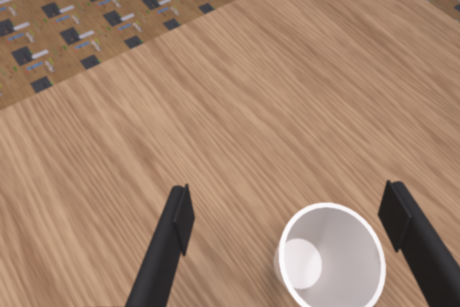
gripper translation to the surface at (251, 7): 0.026 metres left, 0.041 metres up, 0.416 metres forward
the cup relative to gripper: 0.058 metres right, 0.153 metres down, 0.070 metres forward
axial distance tip to the surface at (270, 297): 0.054 metres
L/R of the surface at (226, 107) w.r.t. gripper: Left
the surface at (226, 107) forward distance from tips along the gripper's axis: 0.243 metres
the surface at (270, 297) in-plane gripper correction: 0.002 metres left, 0.188 metres down
